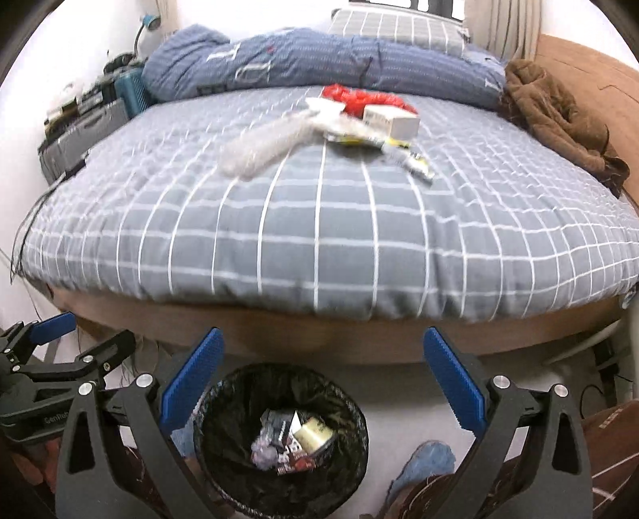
Question: Give the depth of the yellow wrapper at (360, 138) relative to the camera. [inches]
Answer: 11.3

Question: Depth check: is the small packet at (417, 162) in front of the white box at (392, 119) from the camera's point of view? Yes or no?
Answer: yes

Question: I'd like to know how much farther the blue duvet at (320, 63) is than the red bag at (360, 97) from where the camera is. [inches]
Answer: 10.9

Question: How do point (205, 264) and point (495, 186) compare, which is closer to the camera?
Answer: point (205, 264)

Question: When you look at this picture and think about how far things are from the camera, which would you say is nearer, point (144, 282) or point (124, 348)?
Answer: point (124, 348)

Question: So which is further, point (389, 464) or point (403, 170)?
Answer: point (389, 464)

Question: How far away does point (242, 448) sit from the point where this was shot (inches)?
Answer: 15.1

Question: what is distance between the red bag at (360, 97) and point (144, 282)
[inches]
Answer: 18.4

